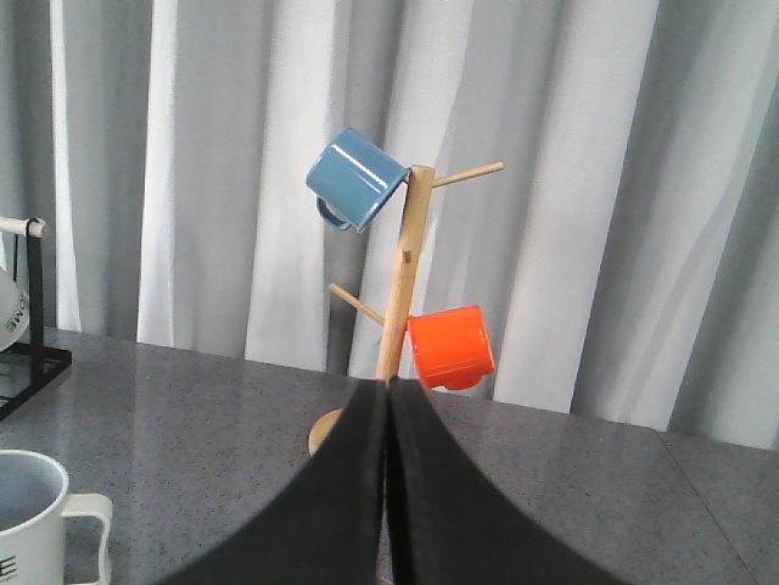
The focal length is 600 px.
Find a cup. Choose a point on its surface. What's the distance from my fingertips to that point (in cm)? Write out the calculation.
Where the fingertips would meet: at (400, 443), depth ≈ 11.7 cm
Cup: at (353, 177), depth ≈ 50.5 cm
Ahead = object depth - fingertip depth = 50.5 - 11.7 = 38.8 cm
Right of the fingertips ≈ -3.0 cm
Down from the fingertips ≈ -11.7 cm
Total distance = sqrt(ahead^2 + right^2 + down^2) = sqrt(38.8^2 + (-3.0)^2 + (-11.7)^2) = 40.6 cm
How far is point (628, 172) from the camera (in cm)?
66.8
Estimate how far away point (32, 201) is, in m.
0.72
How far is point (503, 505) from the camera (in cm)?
7.2
